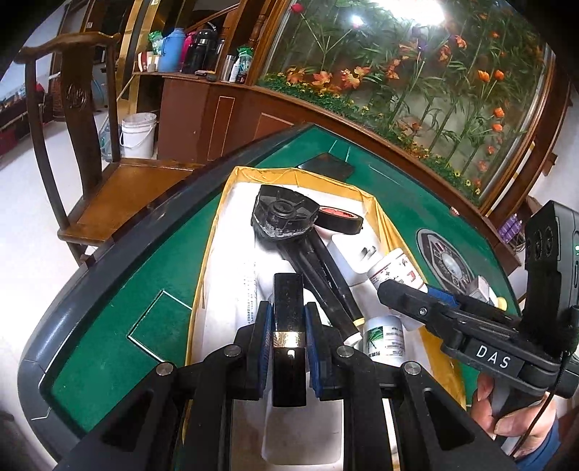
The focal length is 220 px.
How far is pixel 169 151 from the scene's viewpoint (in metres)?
1.37

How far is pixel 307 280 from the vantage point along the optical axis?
0.546 ft

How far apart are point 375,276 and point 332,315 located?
41 mm

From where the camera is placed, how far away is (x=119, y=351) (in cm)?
10.2

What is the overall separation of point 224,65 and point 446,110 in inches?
55.77

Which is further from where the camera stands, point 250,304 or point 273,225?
point 273,225

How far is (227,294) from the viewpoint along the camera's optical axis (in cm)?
14.6

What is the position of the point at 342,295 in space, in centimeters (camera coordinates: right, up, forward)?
(4.4, -3.5, 16.5)

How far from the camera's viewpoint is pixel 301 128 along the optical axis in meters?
0.53

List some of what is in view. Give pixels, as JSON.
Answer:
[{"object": "gold band", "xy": [289, 340]}]

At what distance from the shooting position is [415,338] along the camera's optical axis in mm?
166

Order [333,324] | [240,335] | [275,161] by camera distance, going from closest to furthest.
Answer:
[240,335], [333,324], [275,161]

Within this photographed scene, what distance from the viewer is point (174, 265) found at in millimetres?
161

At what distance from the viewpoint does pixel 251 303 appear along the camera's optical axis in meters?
0.15

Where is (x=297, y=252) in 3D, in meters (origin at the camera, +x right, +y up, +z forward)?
(0.009, -0.002, 0.182)

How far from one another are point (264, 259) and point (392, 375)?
0.13m

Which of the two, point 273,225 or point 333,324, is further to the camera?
point 273,225

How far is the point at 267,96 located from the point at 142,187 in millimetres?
973
